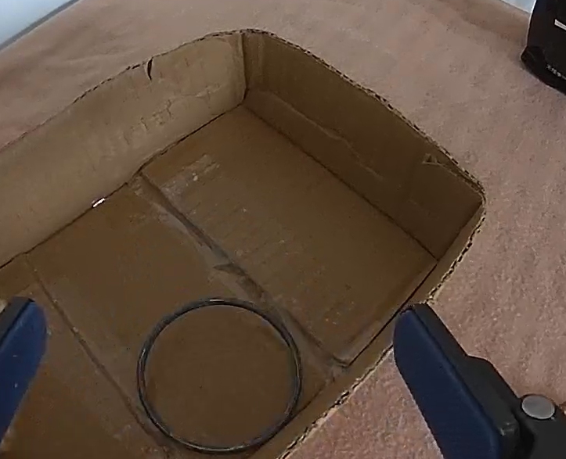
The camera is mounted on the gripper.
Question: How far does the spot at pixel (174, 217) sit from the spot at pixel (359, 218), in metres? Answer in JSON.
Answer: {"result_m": 0.097}

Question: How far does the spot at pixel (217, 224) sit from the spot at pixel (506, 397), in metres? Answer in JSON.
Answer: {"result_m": 0.185}

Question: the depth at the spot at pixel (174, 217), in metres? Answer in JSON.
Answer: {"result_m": 0.247}

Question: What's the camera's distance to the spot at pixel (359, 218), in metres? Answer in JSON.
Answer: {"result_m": 0.253}

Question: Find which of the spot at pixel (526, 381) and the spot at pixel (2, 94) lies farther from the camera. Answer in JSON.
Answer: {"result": "spot at pixel (2, 94)"}

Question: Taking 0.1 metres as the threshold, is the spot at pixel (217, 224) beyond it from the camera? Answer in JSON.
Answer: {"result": true}

